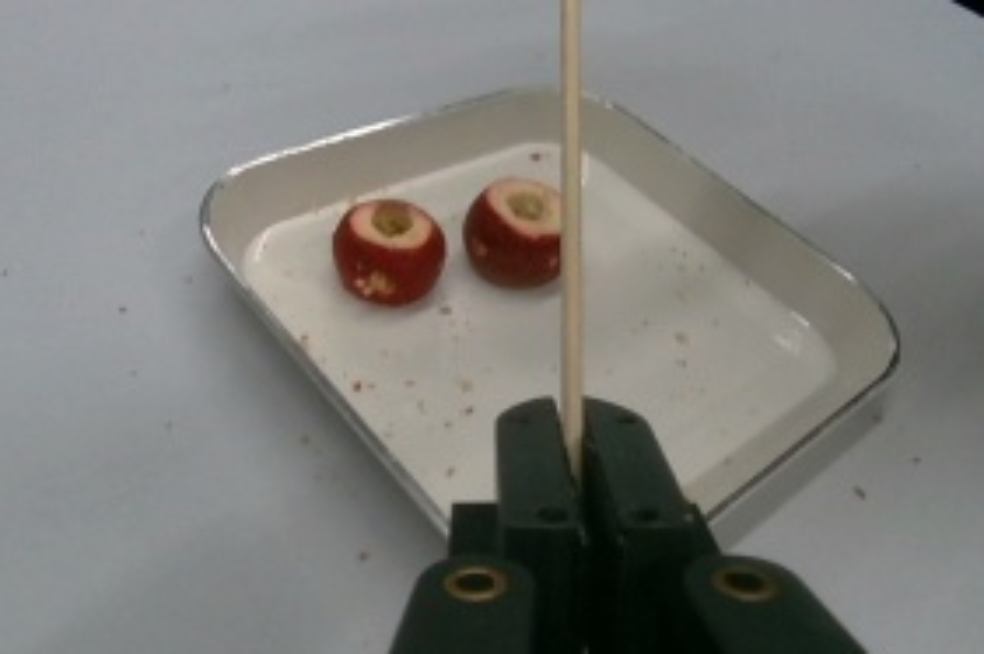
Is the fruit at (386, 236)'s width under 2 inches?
yes
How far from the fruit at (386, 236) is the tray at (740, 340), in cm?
about 10 centimetres
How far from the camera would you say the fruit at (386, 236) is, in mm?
about 205 millimetres
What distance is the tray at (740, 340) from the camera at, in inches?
about 9 inches
